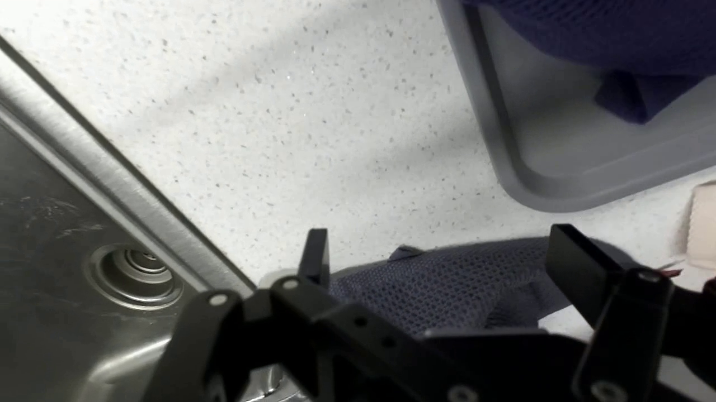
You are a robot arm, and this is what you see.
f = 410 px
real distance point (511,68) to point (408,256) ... 0.154 m
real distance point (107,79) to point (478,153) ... 0.232 m
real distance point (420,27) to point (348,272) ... 0.195 m
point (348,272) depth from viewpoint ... 0.334 m
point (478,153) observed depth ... 0.273 m
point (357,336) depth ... 0.085 m
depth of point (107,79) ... 0.238 m
